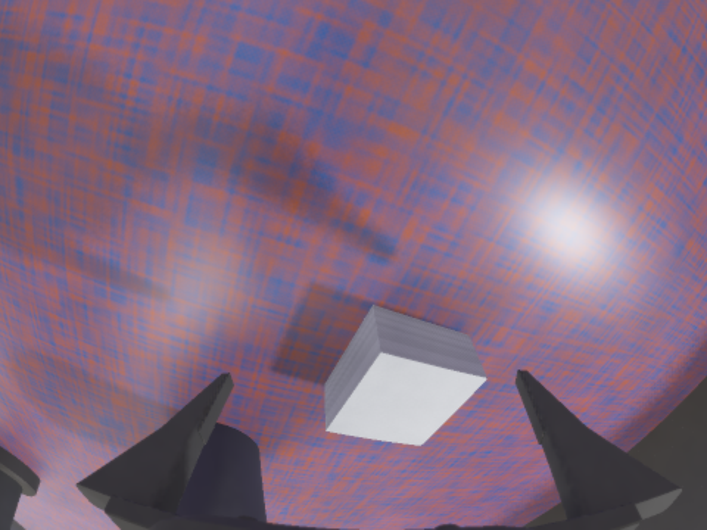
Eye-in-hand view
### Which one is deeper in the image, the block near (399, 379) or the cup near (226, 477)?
the cup

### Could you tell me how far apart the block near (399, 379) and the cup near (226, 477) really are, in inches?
4.2in

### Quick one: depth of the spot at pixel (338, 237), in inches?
5.2in

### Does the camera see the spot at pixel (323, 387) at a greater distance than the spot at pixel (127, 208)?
yes

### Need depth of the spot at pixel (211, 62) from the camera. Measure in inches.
3.8in

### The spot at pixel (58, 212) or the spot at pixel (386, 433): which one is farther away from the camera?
the spot at pixel (386, 433)

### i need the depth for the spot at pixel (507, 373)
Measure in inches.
7.1in

